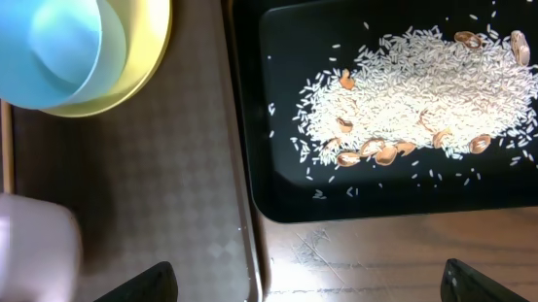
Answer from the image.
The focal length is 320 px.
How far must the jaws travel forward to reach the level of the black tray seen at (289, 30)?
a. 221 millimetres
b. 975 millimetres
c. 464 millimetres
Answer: a
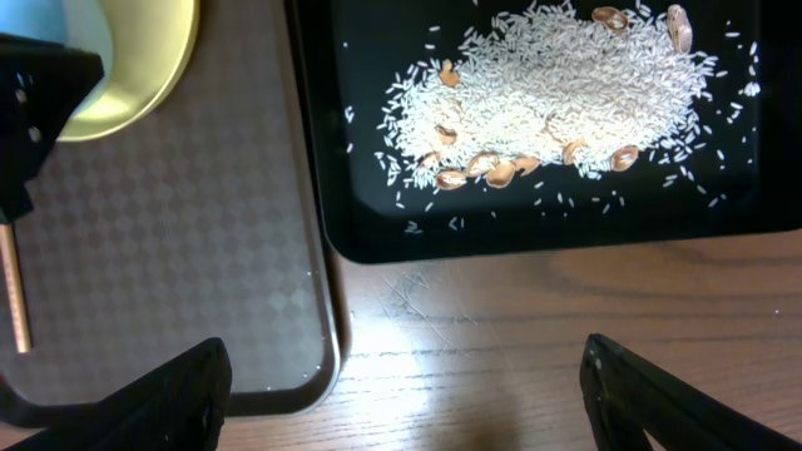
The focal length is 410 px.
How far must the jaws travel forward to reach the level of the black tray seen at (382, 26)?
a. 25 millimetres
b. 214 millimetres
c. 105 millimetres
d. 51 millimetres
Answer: b
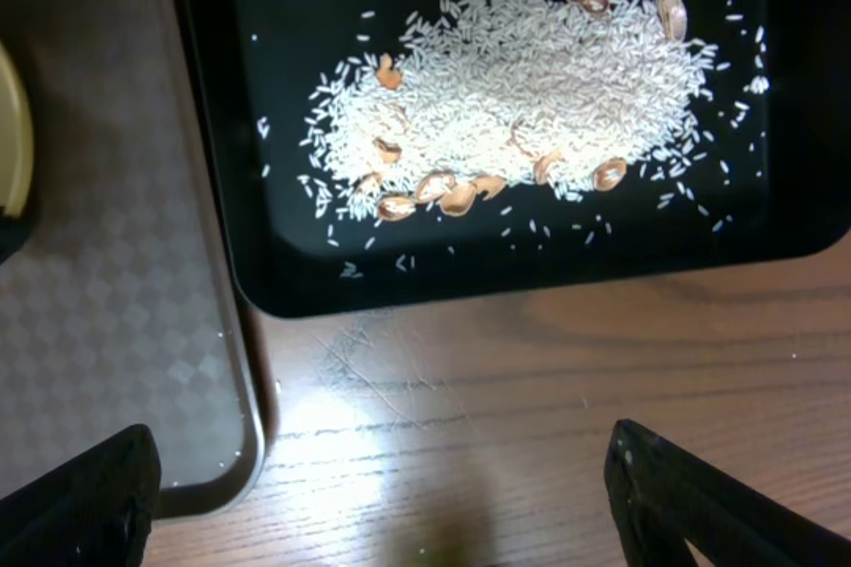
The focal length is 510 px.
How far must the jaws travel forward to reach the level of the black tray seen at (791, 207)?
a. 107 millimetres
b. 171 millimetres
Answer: b
